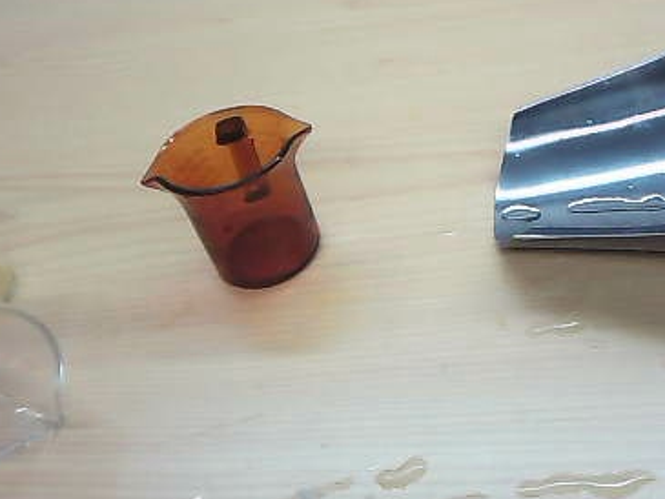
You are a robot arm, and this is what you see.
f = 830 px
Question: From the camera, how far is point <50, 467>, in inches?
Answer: 13.2 inches

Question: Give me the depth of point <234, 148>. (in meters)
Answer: 0.370 meters

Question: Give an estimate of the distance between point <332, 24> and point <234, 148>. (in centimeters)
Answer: 19.5 centimeters

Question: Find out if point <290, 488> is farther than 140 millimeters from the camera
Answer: Yes

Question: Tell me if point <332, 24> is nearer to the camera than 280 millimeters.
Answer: No

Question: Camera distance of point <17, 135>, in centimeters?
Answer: 52.4 centimeters

